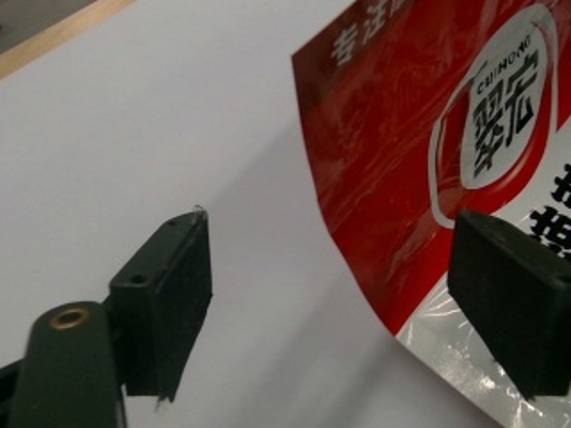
Q: Please report the distance between the lens and the surface at (72, 288).
A: 186 mm
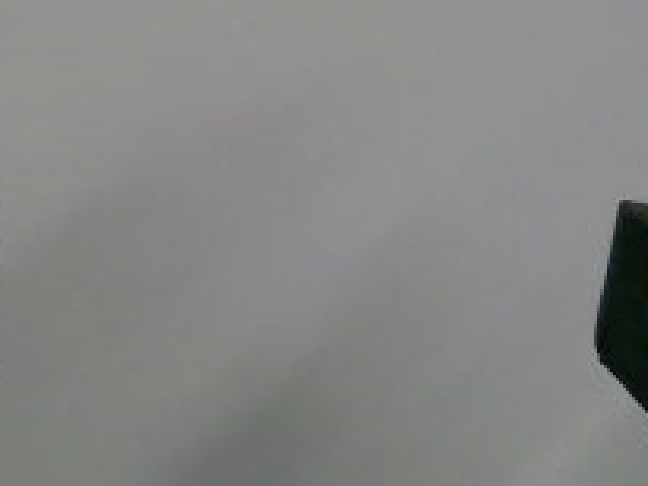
Q: Please report the distance between the lens and the surface at (573, 87).
A: 204 mm
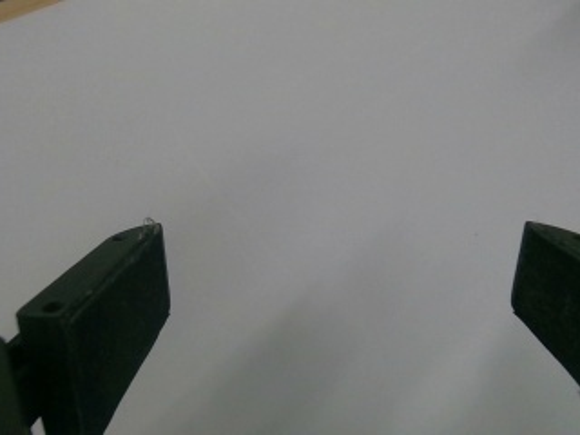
Q: Please report the distance between the lens and the surface at (548, 191).
A: 180 mm
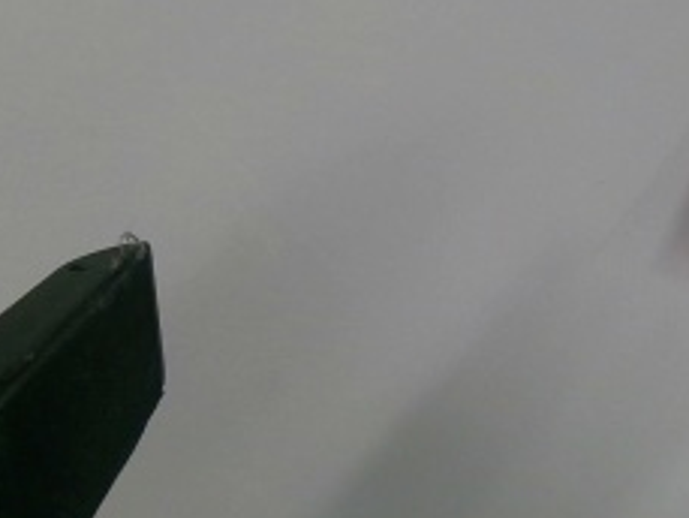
Q: Please report the distance between the lens and the surface at (22, 28).
A: 283 mm
